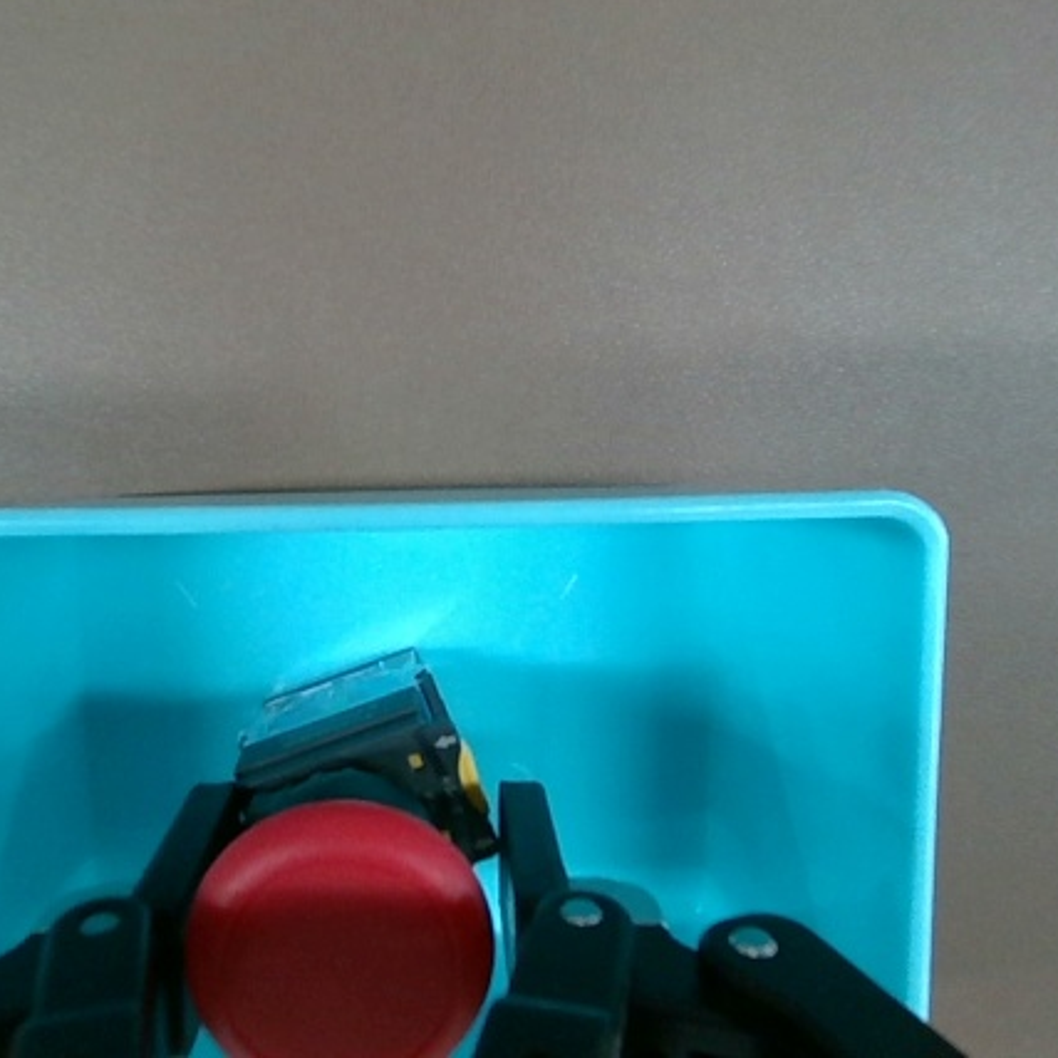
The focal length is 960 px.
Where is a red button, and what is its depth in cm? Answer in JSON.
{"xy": [340, 922], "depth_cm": 11.8}
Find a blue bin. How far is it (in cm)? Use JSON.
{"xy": [709, 667], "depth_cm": 19.2}
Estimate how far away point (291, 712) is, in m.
0.17
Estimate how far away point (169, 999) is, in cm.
12.0
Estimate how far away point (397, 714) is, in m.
0.16
